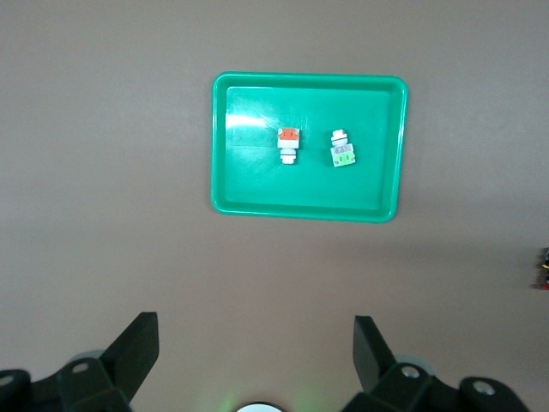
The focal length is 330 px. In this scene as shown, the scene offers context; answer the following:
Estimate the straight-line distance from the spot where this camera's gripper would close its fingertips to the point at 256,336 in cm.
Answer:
55.5

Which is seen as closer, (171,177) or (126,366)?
(126,366)

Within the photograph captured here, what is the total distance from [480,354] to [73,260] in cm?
84.6

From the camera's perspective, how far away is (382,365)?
0.376 ft

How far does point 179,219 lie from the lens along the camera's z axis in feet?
2.13

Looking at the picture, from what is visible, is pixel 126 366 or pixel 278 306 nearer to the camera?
pixel 126 366

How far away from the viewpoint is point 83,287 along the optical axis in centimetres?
69.2

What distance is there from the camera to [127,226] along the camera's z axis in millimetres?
661

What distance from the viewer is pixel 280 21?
575 millimetres

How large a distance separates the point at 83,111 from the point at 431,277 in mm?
736

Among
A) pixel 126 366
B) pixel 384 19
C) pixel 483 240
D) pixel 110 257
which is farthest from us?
pixel 110 257

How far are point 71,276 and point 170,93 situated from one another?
43.0 centimetres

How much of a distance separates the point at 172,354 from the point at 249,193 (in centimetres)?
38.7

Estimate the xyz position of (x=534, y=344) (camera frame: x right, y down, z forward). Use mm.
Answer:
(502, 263, 644)

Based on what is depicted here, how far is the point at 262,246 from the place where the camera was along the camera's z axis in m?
0.65

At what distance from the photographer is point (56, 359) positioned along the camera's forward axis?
72.7 cm

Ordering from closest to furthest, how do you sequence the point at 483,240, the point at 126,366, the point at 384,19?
the point at 126,366, the point at 384,19, the point at 483,240

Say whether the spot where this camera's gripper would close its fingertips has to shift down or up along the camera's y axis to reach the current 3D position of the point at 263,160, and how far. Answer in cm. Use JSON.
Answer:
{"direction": "up", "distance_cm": 15.4}

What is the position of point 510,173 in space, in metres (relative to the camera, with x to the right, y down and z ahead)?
(0.420, -0.064, 0.592)

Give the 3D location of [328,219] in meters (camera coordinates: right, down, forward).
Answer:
(0.093, 0.018, 0.608)

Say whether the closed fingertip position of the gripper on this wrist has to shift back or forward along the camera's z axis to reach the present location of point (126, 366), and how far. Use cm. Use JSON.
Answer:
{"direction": "back", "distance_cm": 4.4}

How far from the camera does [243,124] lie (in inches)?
24.04

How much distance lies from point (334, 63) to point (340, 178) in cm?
20.2

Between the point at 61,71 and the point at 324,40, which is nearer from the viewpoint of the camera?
the point at 324,40

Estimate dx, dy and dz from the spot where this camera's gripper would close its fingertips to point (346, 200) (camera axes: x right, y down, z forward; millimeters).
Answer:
(140, -79, 456)

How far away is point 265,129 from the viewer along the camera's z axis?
0.61 m

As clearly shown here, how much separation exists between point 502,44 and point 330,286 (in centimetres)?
51.8
